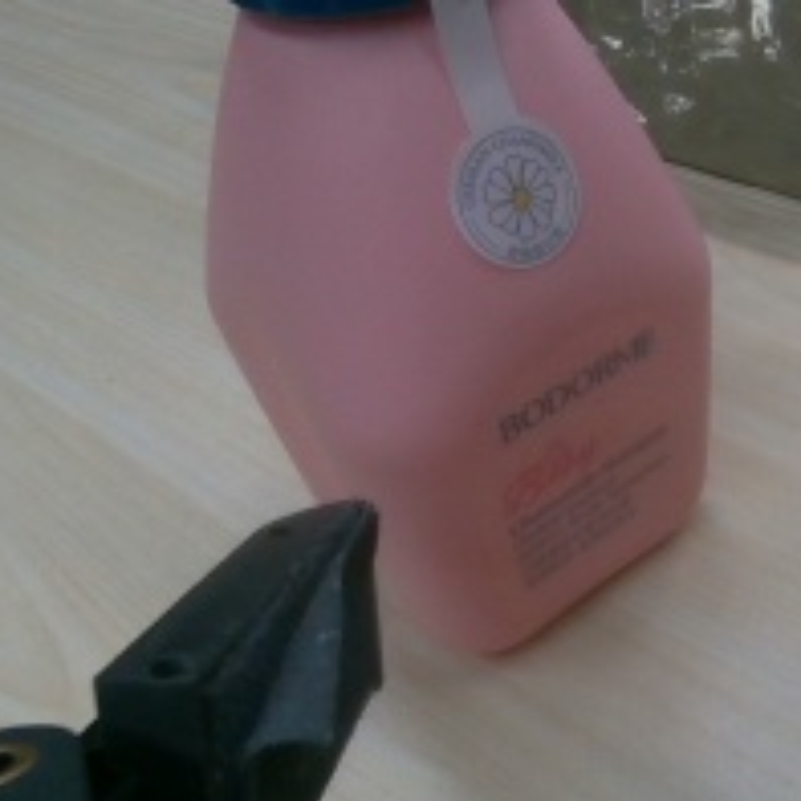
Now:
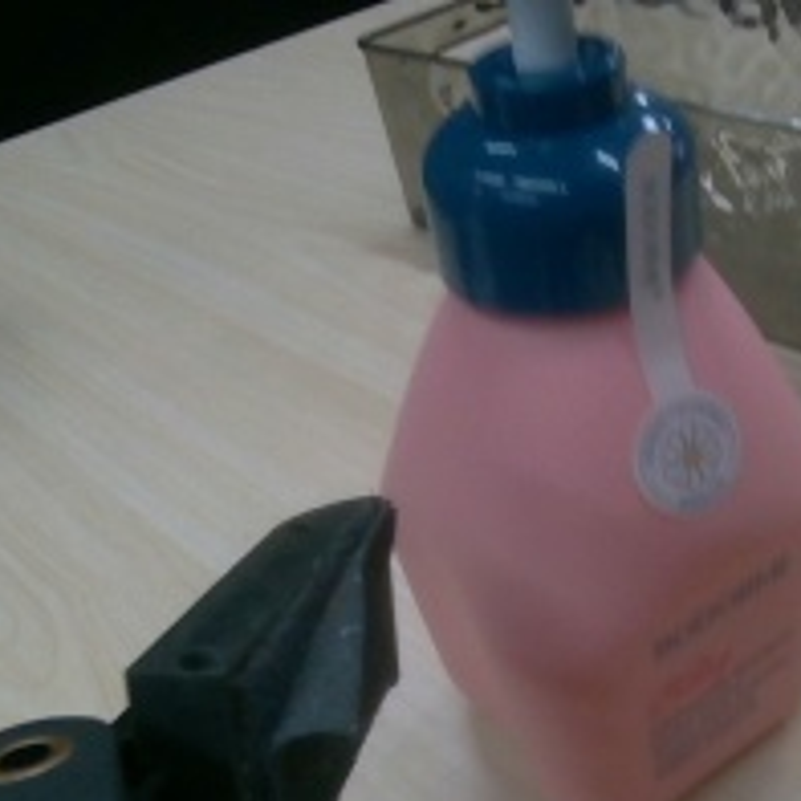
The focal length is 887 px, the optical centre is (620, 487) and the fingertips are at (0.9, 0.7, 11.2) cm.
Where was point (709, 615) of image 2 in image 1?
[563, 394]
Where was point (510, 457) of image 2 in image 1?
[314, 199]
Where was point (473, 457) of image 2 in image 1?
[278, 205]
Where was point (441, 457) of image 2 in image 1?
[247, 210]
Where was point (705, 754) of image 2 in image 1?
[581, 563]
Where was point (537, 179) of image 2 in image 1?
out of view
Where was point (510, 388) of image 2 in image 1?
[306, 114]
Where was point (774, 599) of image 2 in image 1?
[641, 384]
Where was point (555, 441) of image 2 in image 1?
[360, 176]
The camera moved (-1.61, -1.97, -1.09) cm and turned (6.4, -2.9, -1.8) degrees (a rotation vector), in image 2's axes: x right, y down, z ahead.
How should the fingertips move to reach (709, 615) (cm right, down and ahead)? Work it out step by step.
Match in image 1: (563, 394)
Lens distortion: small
Without the rotation = (563, 394) rotated by (-6.4, 2.9, 1.8) degrees = (610, 492)
Shift in y = 492 - 615 = -123 px
Pixels from centre = 492 - 487 = 5 px
Depth = (focal length * move down - pixels from centre * move ahead) / shift = (887 * (-1.97) - 5 * (-1.09)) / (-123) = (-1747.39 - (-5.45)) / (-123) = -1741.94 / (-123) = 14.2 cm
Right of the camera = (x - centre x) * depth / focal length = (709 - 620) * 14.2 / 887 = 1.4 cm
Down from the camera = (y - centre y) * depth / focal length = (615 - 487) * 14.2 / 887 = 2.0 cm
Offset = (right, down, depth) - fingertips = (1.4, 2.0, 14.2) - (0.9, 0.7, 11.2) = (0.5, 1.3, 3.0) cm
Between the fingers? no
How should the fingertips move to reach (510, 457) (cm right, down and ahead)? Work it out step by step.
Match in image 1: (314, 199)
Lens distortion: small
Without the rotation = (314, 199) rotated by (-6.4, 2.9, 1.8) degrees = (379, 300)
Shift in y = 300 - 457 = -157 px
Pixels from centre = 300 - 487 = -187 px
Depth = (focal length * move down - pixels from centre * move ahead) / shift = (887 * (-1.97) - (-187) * (-1.09)) / (-157) = (-1747.39 - 203.83) / (-157) = -1951.22 / (-157) = 12.4 cm
Right of the camera = (x - centre x) * depth / focal length = (510 - 620) * 12.4 / 887 = -1.5 cm
Down from the camera = (y - centre y) * depth / focal length = (457 - 487) * 12.4 / 887 = -0.4 cm
Offset = (right, down, depth) - fingertips = (-1.5, -0.4, 12.4) - (0.9, 0.7, 11.2) = (-2.4, -1.1, 1.2) cm
Between the fingers? maybe
